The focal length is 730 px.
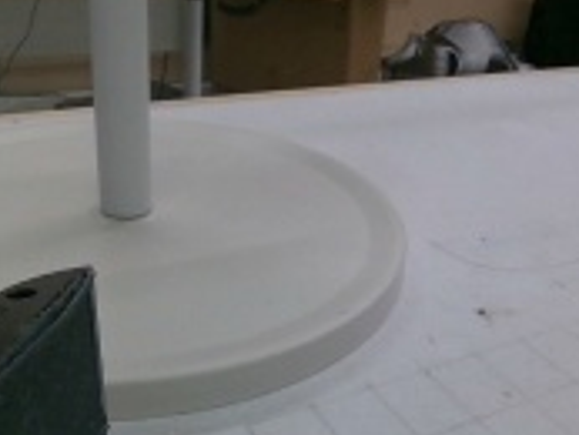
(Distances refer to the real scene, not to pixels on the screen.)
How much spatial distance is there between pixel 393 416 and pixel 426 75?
8.513ft

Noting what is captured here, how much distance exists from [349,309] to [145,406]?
0.233ft

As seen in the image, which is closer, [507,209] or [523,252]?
[523,252]

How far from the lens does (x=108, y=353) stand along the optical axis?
200 millimetres

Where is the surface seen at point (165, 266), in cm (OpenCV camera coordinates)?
(-4.2, 1.7, 24.6)

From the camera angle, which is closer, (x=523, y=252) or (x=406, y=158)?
(x=523, y=252)

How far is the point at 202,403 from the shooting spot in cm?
19.5

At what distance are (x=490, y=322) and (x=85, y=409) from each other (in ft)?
0.584

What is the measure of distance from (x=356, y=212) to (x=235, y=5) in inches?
89.02

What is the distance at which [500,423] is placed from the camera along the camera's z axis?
7.85 inches

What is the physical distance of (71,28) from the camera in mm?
2087

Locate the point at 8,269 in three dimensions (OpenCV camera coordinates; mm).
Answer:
(-92, 17, 238)

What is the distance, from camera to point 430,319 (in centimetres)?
24.5

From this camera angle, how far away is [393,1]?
251.8cm

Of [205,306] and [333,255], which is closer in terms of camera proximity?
[205,306]

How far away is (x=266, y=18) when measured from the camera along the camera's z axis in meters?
2.397

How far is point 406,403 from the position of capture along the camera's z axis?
0.205 meters

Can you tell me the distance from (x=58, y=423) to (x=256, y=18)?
242.4 cm

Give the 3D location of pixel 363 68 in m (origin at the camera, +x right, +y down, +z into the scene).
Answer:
(0.240, -0.480, 2.411)

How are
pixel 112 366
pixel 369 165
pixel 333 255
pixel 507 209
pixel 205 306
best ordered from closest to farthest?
pixel 112 366 → pixel 205 306 → pixel 333 255 → pixel 507 209 → pixel 369 165

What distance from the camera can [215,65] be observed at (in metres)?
2.566

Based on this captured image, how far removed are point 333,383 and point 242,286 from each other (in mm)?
47

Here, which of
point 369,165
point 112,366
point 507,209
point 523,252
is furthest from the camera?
point 369,165
